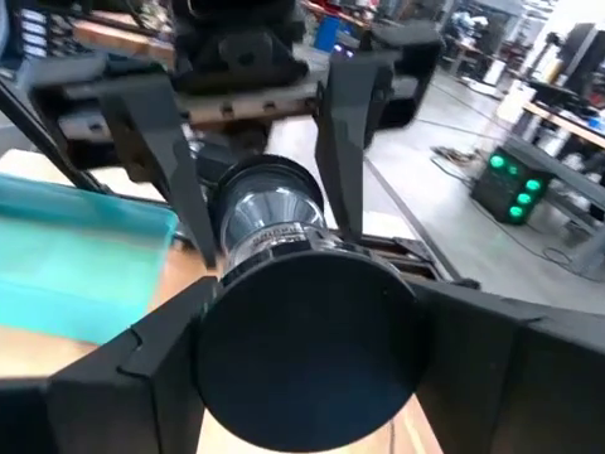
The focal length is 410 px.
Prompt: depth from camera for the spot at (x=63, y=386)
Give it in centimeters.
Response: 3.7 cm.

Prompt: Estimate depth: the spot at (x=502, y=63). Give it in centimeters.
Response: 498.1 cm.

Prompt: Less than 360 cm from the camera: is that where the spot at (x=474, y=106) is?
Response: No.

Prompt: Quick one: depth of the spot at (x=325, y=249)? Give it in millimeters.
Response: 79 mm.

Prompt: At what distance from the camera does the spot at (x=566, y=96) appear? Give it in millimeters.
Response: 3425 mm.

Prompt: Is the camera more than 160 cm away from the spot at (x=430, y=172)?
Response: Yes.

